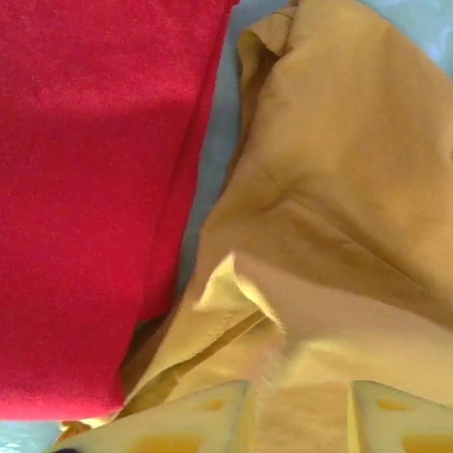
The gripper backs away from the fabric seen at column 64, row 62 by moving to the right.
best vertical move in the frame to get closer to the fabric seen at column 64, row 62: up
